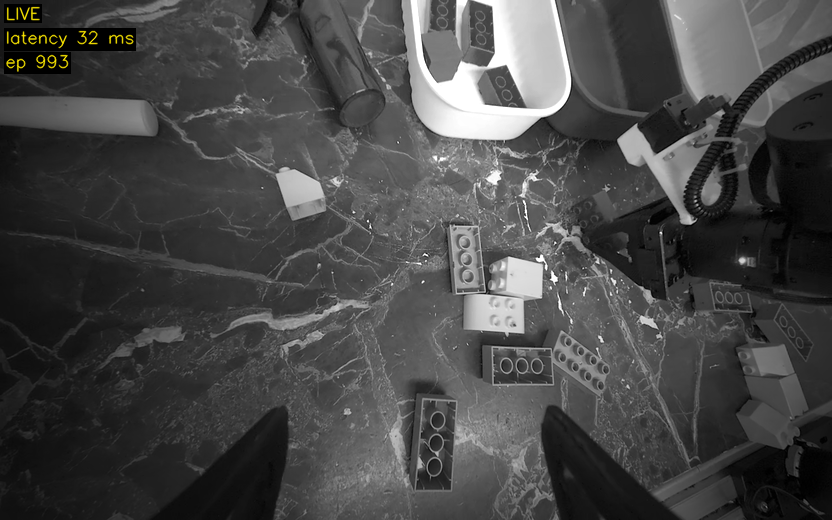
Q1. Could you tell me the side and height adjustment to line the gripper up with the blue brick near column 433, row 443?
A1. Just 1.8 centimetres to the right and 15.0 centimetres down.

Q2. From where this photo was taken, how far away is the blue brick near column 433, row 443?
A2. I'd say 24.3 centimetres.

